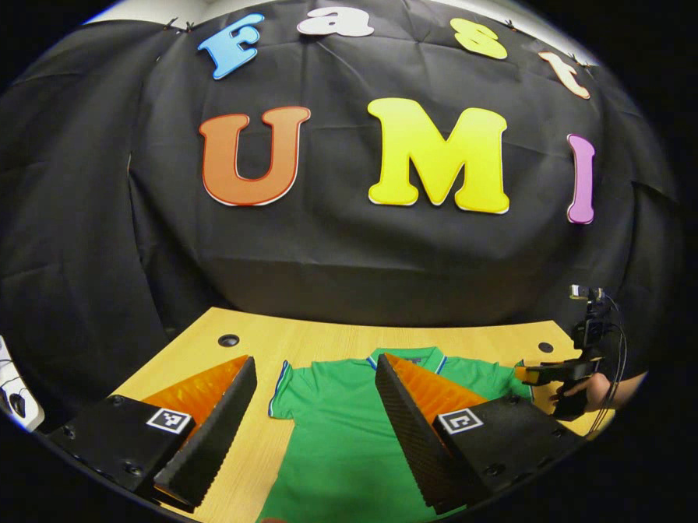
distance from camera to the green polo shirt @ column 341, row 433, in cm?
29.2
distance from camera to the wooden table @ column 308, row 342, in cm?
54.2
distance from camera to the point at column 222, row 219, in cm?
56.9
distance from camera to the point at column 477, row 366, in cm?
43.6
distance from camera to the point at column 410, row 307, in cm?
61.0
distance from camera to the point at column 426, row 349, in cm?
51.3
